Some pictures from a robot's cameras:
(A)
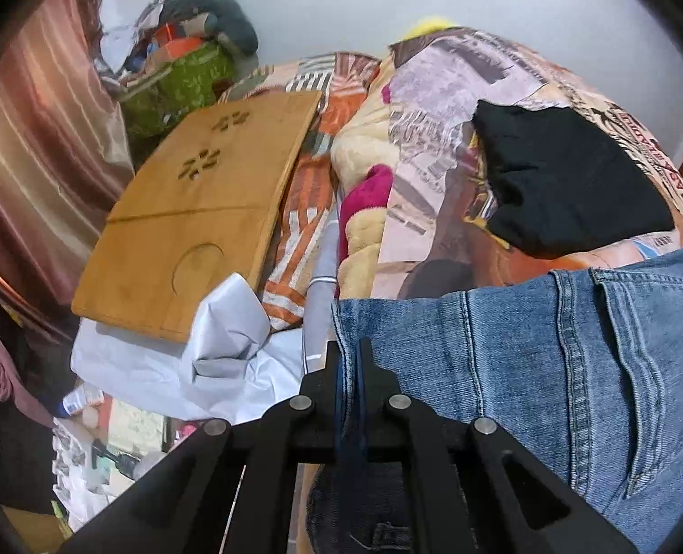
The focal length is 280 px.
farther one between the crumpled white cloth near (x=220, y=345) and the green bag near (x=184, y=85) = green bag
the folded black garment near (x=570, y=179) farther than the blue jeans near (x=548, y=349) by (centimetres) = 11
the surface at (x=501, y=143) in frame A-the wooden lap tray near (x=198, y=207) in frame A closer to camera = surface at (x=501, y=143) in frame A
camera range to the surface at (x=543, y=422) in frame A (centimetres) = 8
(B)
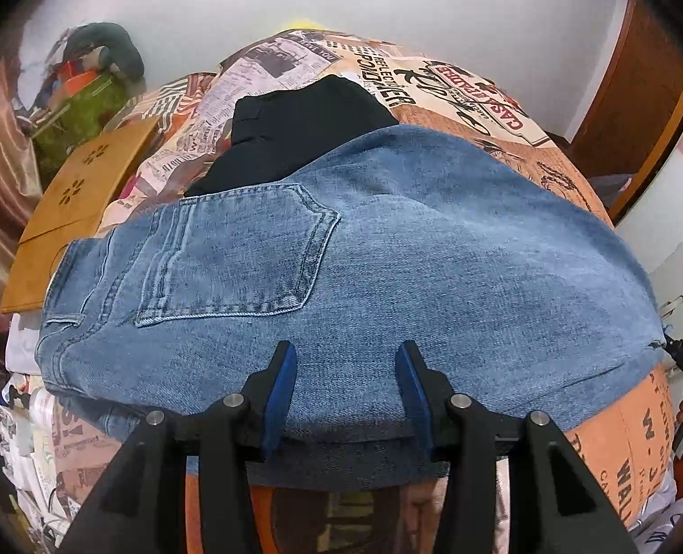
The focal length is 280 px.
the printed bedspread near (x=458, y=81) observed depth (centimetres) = 46
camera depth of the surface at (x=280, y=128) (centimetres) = 32
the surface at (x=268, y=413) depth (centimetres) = 7
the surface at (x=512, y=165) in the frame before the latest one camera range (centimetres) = 23
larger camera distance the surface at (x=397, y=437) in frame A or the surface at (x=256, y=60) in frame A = surface at (x=256, y=60) in frame A
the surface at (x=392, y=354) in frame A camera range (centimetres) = 11
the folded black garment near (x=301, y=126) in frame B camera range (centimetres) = 31
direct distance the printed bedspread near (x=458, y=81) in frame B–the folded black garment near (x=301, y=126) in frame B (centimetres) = 42
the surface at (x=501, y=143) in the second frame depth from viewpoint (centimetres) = 35
